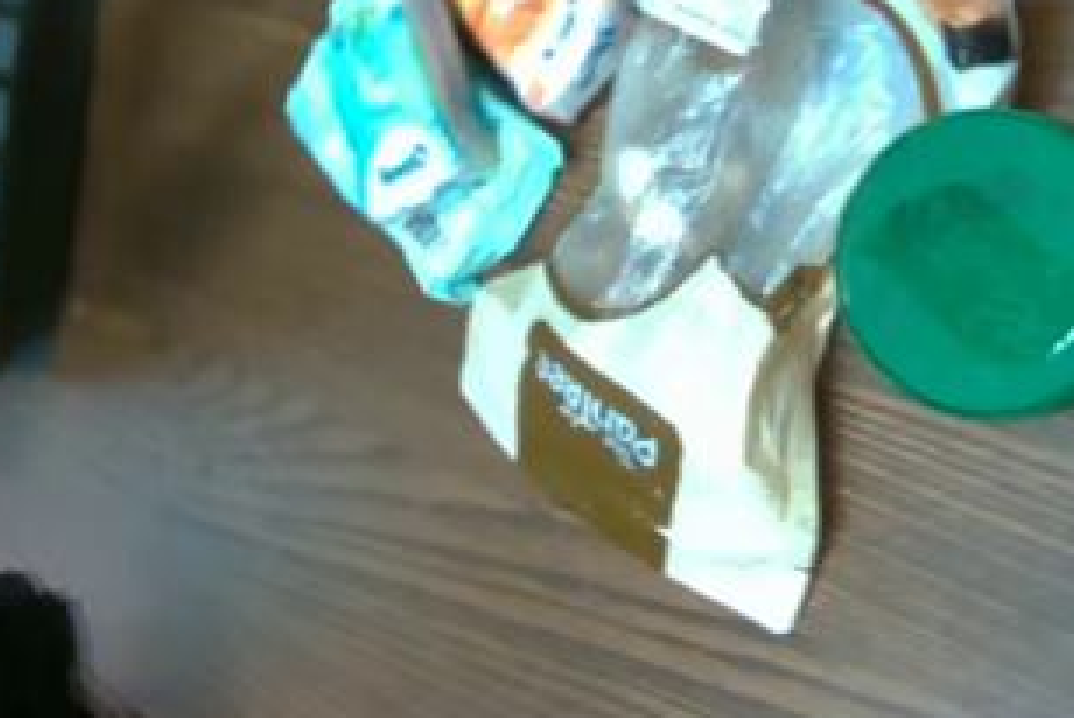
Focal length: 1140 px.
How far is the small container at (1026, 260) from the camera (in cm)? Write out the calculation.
True span ≈ 6.2 cm
Opposite edges: (1026, 113), (1026, 418)
Span in the image = 418 - 113 = 305 px
Distance from the camera = focal length * true span / span in the image = 1140 * 6.2 / 305 = 23.2 cm
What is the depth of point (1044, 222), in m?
0.229
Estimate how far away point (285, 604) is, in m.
0.493
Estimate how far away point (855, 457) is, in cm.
33.9
